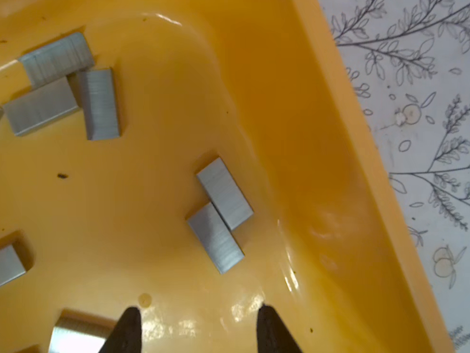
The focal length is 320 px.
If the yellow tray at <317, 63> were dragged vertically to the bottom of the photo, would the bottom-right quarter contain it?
Yes
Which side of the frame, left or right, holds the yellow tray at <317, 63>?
Right
